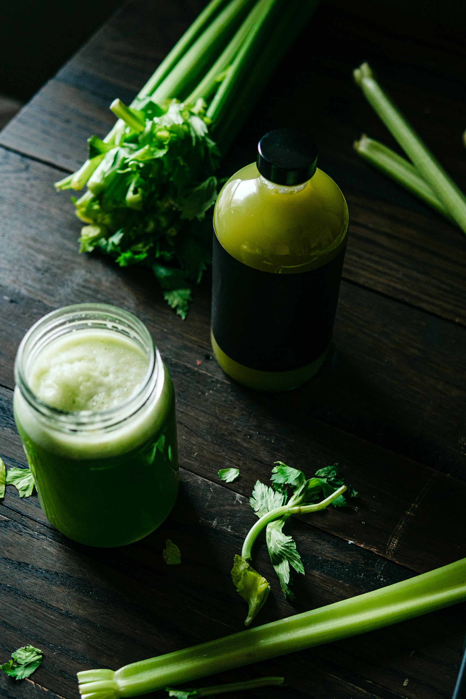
estimated width of the black bottle cap (millimeters):
30
the pale green celery rib seen at (284, 513) grip opening (millimeters):
7
object width the glass bottle (millimeters):
68
the glass mason jar grip opening (millimeters):
75
the celery leaves cluster seen at (155, 196) grip opening (millimeters):
92
